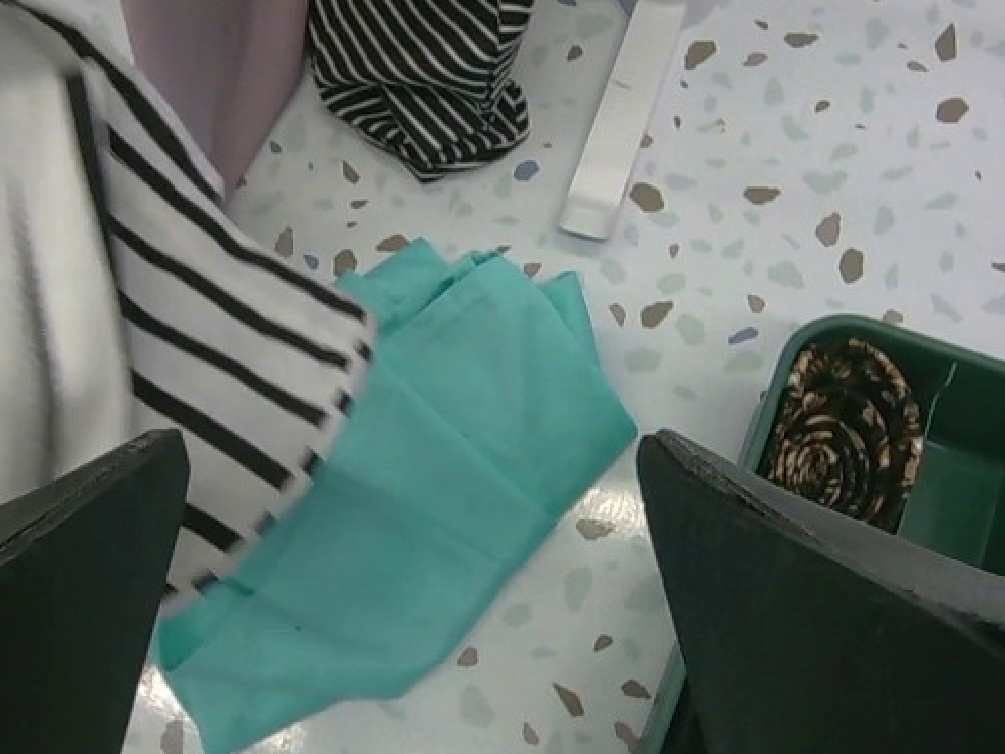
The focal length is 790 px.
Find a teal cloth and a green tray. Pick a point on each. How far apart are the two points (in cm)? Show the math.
Teal cloth: at (486, 424), depth: about 38.7 cm
Green tray: at (971, 512), depth: about 36.6 cm
Gap across the image: about 23.0 cm
Depth gap = 38.7 - 36.6 = 2.1 cm
Distance = sqrt(gap across the image^2 + depth gap^2) = sqrt(23.0^2 + 2.1^2) = 23.1 cm
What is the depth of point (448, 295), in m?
0.393
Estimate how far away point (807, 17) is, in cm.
46.8
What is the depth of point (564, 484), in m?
0.383
